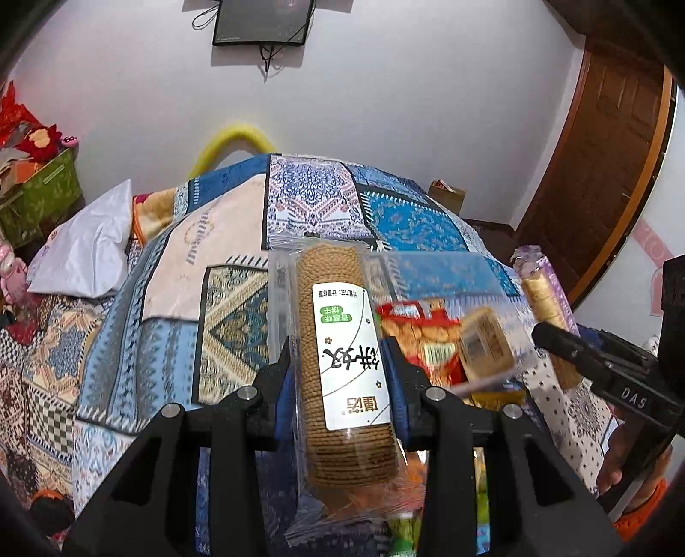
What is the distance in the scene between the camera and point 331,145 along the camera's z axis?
1.224 metres

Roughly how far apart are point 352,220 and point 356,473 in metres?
0.387

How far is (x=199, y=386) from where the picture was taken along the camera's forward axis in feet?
0.727

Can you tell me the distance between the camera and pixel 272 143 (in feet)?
3.741

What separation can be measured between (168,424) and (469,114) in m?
1.718

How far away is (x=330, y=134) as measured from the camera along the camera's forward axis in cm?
118.2

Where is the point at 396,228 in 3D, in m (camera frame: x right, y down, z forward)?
(0.095, -0.088, 0.463)

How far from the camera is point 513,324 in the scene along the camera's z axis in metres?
0.247

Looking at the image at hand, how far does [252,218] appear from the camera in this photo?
385 millimetres

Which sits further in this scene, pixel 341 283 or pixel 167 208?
pixel 167 208

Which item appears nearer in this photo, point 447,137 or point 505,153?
point 447,137

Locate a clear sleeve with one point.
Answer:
(349,363)

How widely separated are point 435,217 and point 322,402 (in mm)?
513

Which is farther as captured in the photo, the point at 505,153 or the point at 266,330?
the point at 505,153

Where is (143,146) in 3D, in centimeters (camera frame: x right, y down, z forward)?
(-99.8, -64.9, 90.8)

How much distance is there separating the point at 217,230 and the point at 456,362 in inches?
14.34

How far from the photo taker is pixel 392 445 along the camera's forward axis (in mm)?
85

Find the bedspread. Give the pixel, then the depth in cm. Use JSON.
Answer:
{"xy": [171, 265], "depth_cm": 31.3}

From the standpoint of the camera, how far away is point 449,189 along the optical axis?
123.4 centimetres
